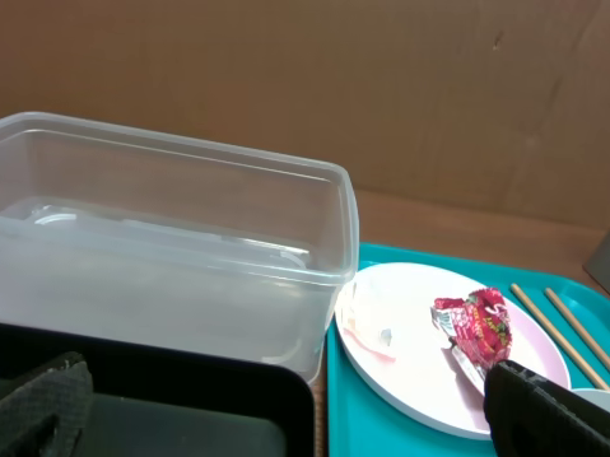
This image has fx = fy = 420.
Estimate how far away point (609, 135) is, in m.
0.56
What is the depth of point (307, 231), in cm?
42.1
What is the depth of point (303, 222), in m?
0.42
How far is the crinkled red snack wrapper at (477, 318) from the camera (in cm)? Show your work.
True span ≈ 6.2 cm
Edges: (460, 299), (508, 355)
Span in pixels = √((508 − 460)² + (355 − 299)²) = 74 px
Depth = focal length × true span / span in pixels = 420 × 6.2 / 74 = 35.2 cm
